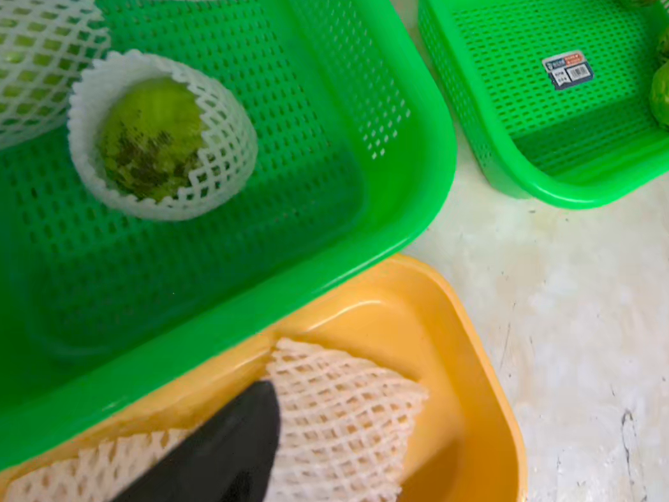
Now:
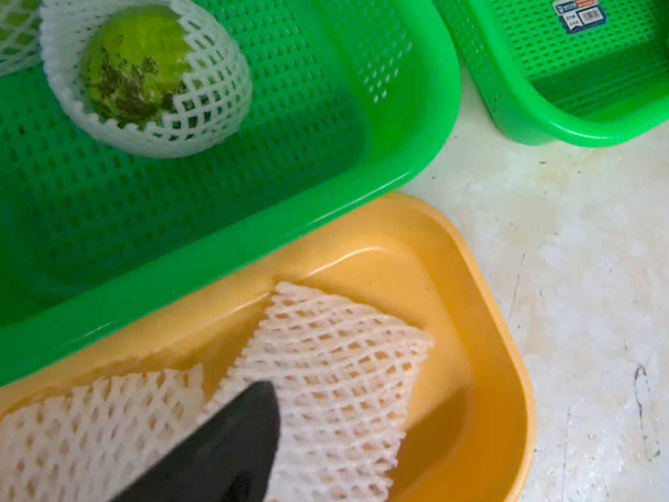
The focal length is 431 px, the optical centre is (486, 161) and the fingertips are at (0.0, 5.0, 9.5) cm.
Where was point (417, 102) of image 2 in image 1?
[415, 166]
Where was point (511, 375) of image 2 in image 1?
[502, 424]
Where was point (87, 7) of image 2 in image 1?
[109, 87]
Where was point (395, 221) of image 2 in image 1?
[391, 277]
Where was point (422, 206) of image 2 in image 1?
[418, 265]
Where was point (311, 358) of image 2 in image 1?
[311, 414]
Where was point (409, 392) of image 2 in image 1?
[405, 445]
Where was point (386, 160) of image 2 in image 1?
[387, 225]
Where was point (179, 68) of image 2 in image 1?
[192, 140]
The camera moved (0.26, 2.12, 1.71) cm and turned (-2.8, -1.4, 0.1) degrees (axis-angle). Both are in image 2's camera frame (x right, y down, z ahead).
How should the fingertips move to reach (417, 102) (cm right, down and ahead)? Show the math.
Match in image 1: (415, 166)
Lens distortion: small, but non-square pixels can throw off triangulation
Depth ≈ 25.0 cm
Right of the camera ≈ -4.0 cm
Down from the camera ≈ -3.2 cm
From the fingertips = (right, down, depth) - fingertips = (-4.0, -3.2, 25.0) - (0.0, 5.0, 9.5) = (-4.0, -8.2, 15.5) cm
Between the fingers? no
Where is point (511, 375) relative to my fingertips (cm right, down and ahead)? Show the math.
Match in image 1: (502, 424)
Lens distortion: small, but non-square pixels can throw off triangulation
Depth ≈ 23.3 cm
Right of the camera ≈ 1.4 cm
Down from the camera ≈ 10.8 cm
From the fingertips = (right, down, depth) - fingertips = (1.4, 10.8, 23.3) - (0.0, 5.0, 9.5) = (1.4, 5.8, 13.8) cm
Between the fingers? no
